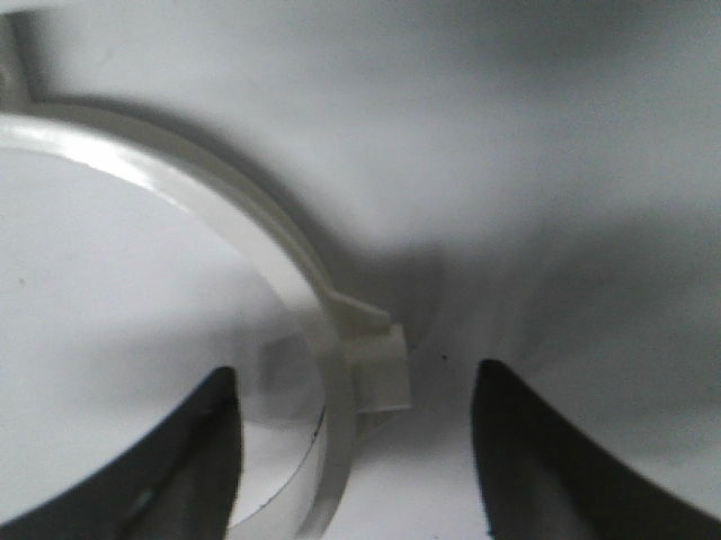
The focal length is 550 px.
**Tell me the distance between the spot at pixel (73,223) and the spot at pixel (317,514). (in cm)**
roughly 8.2 centimeters

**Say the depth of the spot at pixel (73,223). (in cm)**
Roughly 11.7 centimeters from the viewpoint.

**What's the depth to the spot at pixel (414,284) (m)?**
Somewhere near 0.126 meters.

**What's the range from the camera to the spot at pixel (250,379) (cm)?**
Its depth is about 13.1 centimeters.

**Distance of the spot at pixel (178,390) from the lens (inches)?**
5.2 inches.

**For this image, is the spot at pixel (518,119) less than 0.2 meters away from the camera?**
yes

